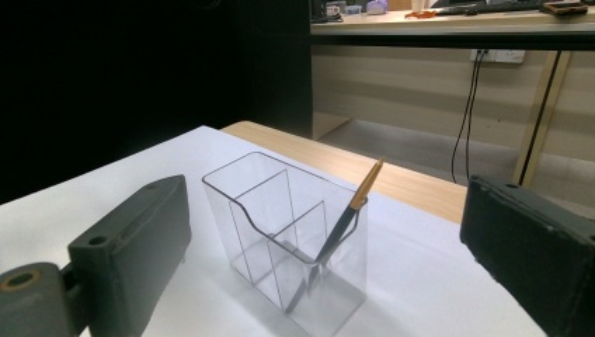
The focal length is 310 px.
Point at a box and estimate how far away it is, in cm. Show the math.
Location: (278, 207)
Edge pixels: (222, 167), (365, 293)
Size in pixels = √((365 - 222)² + (293 - 167)²) = 191 px
Real size ≈ 16.0 cm
Distance = focal length · real size / size in pixels = 310 · 16.0 / 191 = 26.0 cm
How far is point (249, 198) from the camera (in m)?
0.241
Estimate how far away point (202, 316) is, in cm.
25.9
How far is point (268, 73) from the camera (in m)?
1.472
